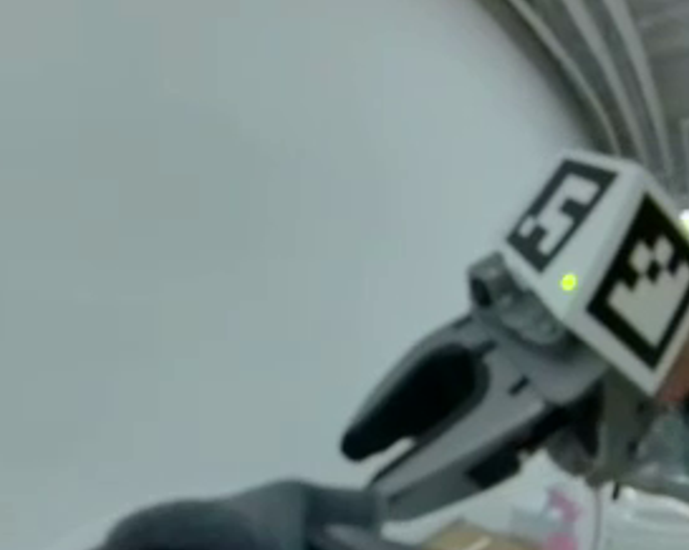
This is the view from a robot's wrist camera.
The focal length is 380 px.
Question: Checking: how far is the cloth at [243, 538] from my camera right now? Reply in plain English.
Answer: The distance between the lens and the cloth at [243, 538] is 71 mm.

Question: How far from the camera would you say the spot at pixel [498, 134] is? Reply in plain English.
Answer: The camera is separated from the spot at pixel [498, 134] by 1235 mm.

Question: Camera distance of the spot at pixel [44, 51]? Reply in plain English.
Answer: The distance from the camera to the spot at pixel [44, 51] is 374 mm.

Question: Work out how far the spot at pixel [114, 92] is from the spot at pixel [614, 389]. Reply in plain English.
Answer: The Euclidean distance from the spot at pixel [114, 92] to the spot at pixel [614, 389] measures 580 mm.

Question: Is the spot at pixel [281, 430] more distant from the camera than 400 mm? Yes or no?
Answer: Yes

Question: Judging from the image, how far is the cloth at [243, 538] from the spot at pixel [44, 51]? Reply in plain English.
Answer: A straight line from the cloth at [243, 538] to the spot at pixel [44, 51] would be 587 mm long.

